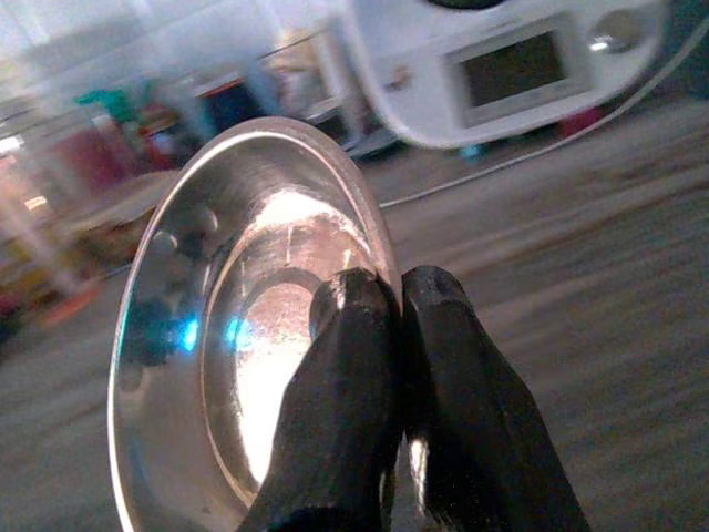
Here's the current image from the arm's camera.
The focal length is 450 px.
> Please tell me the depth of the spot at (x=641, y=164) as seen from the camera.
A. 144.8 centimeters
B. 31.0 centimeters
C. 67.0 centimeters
B. 31.0 centimeters
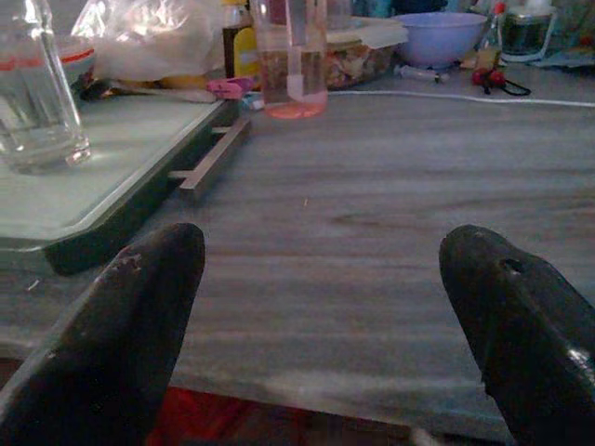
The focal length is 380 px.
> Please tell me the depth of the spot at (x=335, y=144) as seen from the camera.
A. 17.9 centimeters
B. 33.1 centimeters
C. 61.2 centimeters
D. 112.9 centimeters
B. 33.1 centimeters
